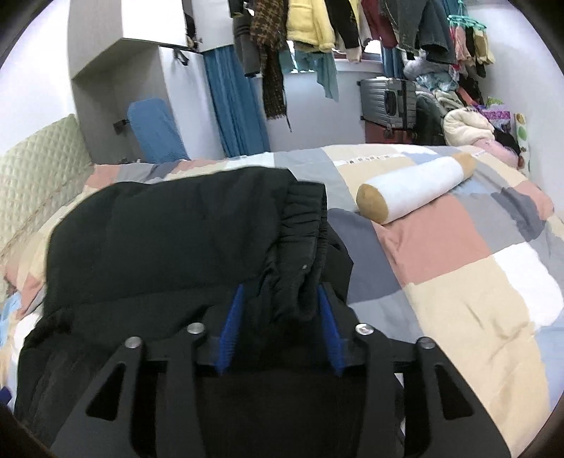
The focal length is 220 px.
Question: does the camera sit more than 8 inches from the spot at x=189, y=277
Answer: No

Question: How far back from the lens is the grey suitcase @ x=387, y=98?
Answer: 48.3 inches

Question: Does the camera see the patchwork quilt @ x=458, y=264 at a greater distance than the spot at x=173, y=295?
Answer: Yes

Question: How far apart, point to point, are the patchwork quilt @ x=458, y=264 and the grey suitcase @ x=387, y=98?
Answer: 59.7 inches

